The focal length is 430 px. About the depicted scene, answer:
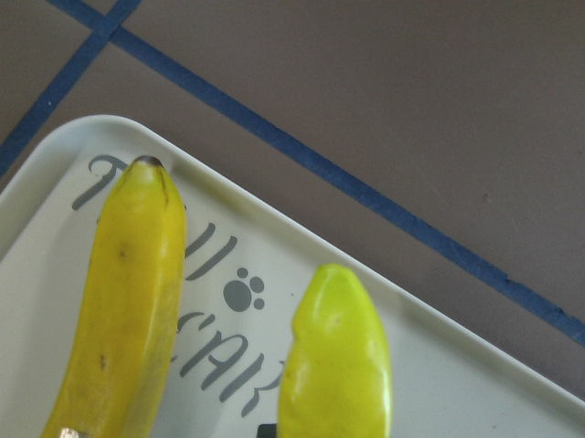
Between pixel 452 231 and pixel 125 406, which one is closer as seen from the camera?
pixel 125 406

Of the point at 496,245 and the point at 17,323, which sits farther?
the point at 496,245

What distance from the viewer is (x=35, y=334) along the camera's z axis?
0.185m

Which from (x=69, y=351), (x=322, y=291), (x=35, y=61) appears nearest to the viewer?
(x=322, y=291)

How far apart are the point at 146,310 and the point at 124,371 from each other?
22 millimetres

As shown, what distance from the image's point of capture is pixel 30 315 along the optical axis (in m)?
0.186

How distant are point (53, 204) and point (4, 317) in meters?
0.053

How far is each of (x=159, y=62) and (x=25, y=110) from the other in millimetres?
68

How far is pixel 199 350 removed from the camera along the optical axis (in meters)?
0.190

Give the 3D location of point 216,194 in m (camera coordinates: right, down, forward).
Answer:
(-0.036, -0.012, 0.199)

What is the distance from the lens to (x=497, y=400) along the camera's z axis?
0.641ft

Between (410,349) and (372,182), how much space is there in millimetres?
81

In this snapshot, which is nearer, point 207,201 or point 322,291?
point 322,291

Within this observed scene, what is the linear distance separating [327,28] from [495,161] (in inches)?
4.33

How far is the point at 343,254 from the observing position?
197mm

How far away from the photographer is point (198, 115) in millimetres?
208

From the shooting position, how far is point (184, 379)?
187 mm

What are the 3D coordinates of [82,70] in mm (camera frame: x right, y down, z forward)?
(-103, -74, 208)

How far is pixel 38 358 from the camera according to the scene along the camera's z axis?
0.184m

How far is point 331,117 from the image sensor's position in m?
0.213

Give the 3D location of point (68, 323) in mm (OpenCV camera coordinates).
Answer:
(-99, 45, 187)

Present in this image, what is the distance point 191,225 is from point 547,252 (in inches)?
6.87

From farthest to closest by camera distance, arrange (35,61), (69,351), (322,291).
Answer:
(35,61) > (69,351) > (322,291)
